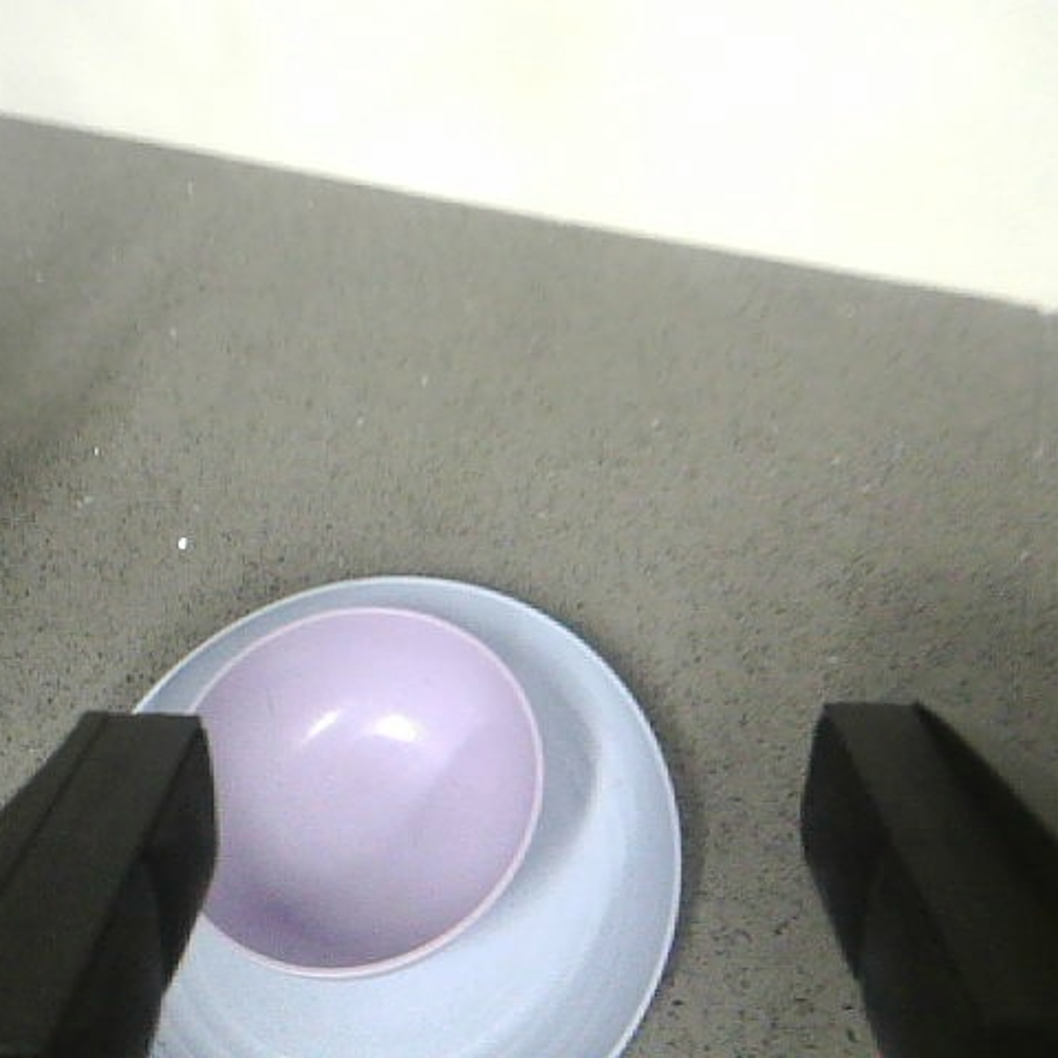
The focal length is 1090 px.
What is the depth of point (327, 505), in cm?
52.4
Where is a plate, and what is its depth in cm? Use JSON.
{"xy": [554, 975], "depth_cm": 38.2}
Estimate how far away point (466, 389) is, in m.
0.57
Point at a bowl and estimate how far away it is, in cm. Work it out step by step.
Position in the image: (373, 737)
Edges: (365, 608), (377, 969)
Size in the image = sqrt((377 - 365)^2 + (969 - 608)^2) = 361 px
Physical size: about 13.0 cm
Depth = focal length * physical size / size in the image = 1090 * 13.0 / 361 = 39.3 cm
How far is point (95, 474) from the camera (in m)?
0.54
